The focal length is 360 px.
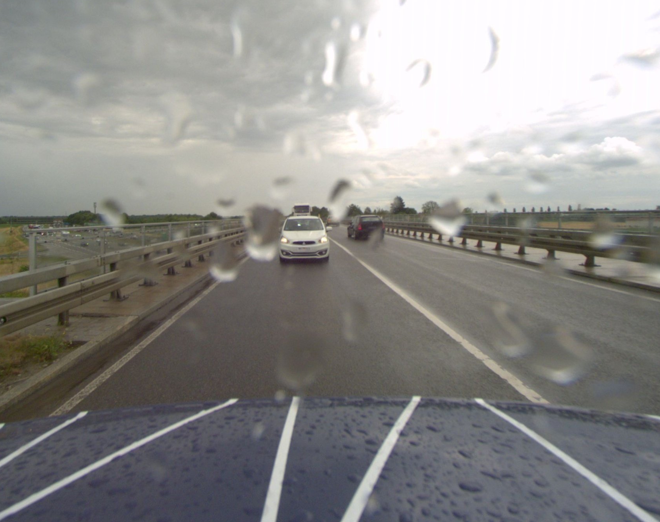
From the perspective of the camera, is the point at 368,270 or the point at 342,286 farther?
the point at 368,270

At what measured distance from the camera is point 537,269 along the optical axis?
31.8ft

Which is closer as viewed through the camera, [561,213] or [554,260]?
[554,260]

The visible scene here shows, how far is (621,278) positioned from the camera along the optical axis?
8277 mm

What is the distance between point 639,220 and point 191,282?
1304 cm

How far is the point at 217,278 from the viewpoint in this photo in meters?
9.43

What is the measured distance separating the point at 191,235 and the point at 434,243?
10960 mm

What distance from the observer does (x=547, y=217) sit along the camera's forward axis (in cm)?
1541

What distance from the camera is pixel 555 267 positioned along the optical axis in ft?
32.7

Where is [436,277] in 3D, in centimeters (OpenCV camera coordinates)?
(252, 36, 909)

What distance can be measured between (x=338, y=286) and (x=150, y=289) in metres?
4.07

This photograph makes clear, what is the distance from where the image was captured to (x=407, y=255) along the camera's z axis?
534 inches

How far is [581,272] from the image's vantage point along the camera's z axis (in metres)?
8.94

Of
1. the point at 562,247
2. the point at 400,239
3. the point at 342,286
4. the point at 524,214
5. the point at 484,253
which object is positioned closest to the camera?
the point at 342,286

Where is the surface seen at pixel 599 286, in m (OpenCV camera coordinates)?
(5.40, 0.46, 7.91)

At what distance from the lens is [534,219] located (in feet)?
54.1

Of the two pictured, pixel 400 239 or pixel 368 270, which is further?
pixel 400 239

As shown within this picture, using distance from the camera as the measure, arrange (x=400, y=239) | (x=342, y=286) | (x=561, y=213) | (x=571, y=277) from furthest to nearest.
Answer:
(x=400, y=239) → (x=561, y=213) → (x=571, y=277) → (x=342, y=286)

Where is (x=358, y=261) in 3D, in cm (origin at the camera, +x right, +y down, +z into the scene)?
(87, -1, 1210)

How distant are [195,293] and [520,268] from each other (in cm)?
854

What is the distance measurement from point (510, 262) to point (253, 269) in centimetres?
761

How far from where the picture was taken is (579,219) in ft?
45.5

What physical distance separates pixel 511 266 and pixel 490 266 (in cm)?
52
